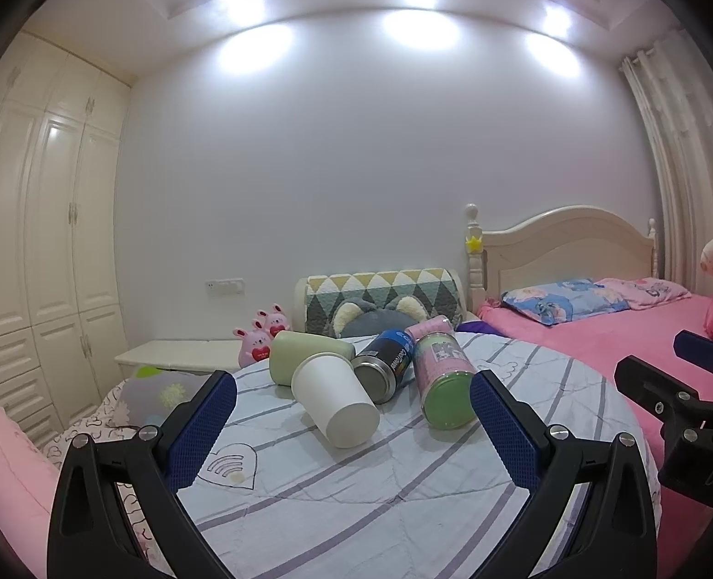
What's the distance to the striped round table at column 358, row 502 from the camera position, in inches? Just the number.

6.3

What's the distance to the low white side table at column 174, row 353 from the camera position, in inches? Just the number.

49.7

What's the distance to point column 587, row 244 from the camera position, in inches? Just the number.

49.4

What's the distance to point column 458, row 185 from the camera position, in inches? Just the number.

50.3

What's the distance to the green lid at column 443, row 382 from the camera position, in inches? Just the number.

9.5

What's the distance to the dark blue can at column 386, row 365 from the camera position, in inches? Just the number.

12.2

